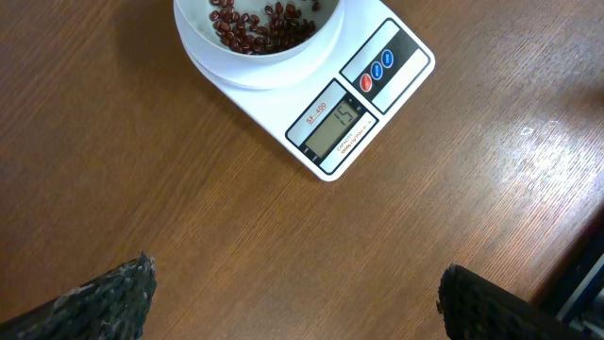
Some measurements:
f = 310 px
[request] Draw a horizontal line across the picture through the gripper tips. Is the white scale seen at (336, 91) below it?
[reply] no
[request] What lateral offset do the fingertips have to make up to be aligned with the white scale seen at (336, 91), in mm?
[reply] 30 millimetres to the right
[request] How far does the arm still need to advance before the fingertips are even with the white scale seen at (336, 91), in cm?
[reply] 20.3 centimetres
